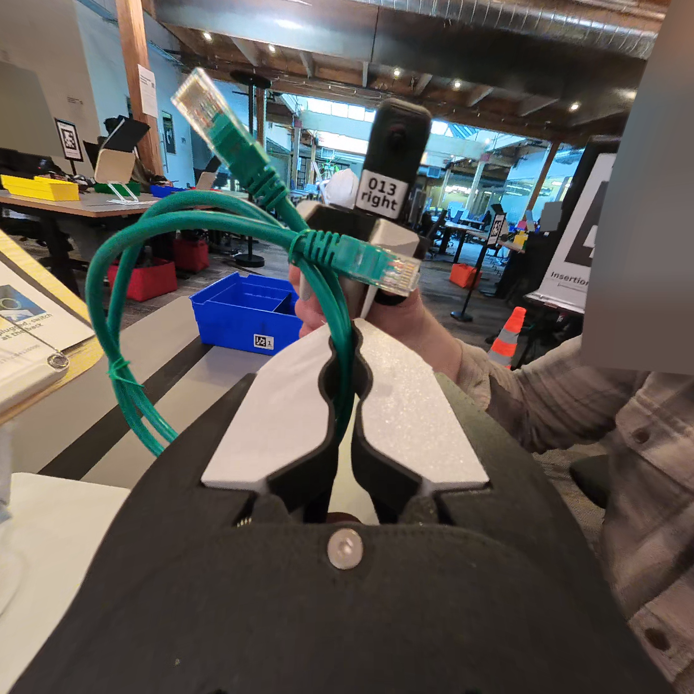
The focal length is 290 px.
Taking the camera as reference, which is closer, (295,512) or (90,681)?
(90,681)

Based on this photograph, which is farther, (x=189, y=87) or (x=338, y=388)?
(x=338, y=388)

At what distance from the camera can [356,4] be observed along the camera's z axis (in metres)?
3.135

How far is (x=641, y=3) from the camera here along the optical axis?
275.8 cm

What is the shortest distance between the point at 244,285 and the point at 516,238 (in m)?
4.491

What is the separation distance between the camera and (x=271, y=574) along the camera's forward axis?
1.81 inches

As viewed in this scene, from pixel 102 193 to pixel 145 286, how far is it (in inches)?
34.20

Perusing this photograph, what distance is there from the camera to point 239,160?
88 millimetres

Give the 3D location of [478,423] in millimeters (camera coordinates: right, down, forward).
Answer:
(35, 20, 77)

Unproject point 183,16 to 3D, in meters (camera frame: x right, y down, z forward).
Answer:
(-1.845, -3.729, 3.285)

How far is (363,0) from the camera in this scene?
2.775 meters

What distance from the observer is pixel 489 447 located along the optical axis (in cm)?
7.0

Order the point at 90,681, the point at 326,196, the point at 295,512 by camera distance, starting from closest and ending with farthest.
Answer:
the point at 90,681 < the point at 295,512 < the point at 326,196

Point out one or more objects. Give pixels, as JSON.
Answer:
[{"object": "coiled green ethernet cord", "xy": [210, 221]}]

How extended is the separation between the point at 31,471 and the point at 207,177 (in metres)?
3.674

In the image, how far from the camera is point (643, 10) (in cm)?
270.4

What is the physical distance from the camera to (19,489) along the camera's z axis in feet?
0.984

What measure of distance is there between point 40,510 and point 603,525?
1.908 feet
